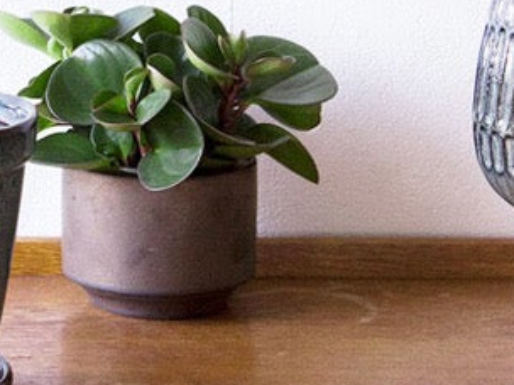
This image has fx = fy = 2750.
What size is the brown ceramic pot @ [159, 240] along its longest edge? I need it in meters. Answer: 0.14 metres
